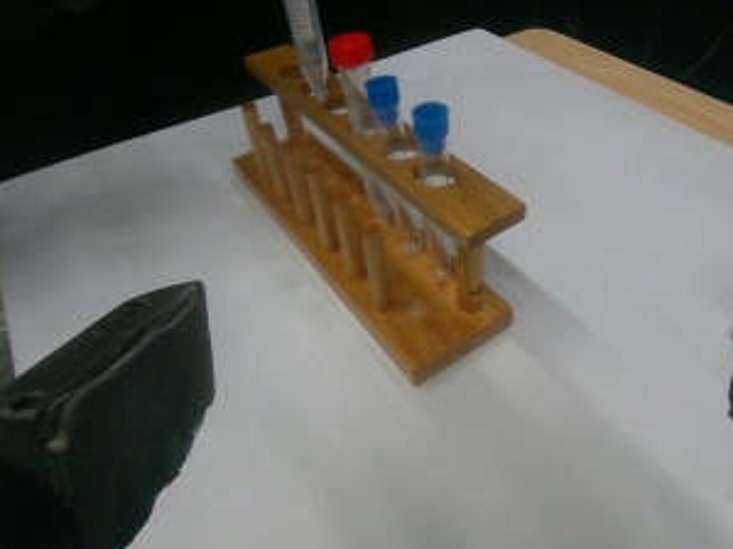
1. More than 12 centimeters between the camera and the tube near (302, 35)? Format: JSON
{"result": true}
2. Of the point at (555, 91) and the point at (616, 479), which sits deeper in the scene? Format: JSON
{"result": "point at (555, 91)"}
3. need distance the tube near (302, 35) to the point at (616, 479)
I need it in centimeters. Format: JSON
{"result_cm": 27.0}
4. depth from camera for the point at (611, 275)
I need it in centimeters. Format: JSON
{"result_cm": 31.3}
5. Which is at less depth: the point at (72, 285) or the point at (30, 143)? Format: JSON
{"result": "point at (72, 285)"}
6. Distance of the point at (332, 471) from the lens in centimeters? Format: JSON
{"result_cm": 24.8}
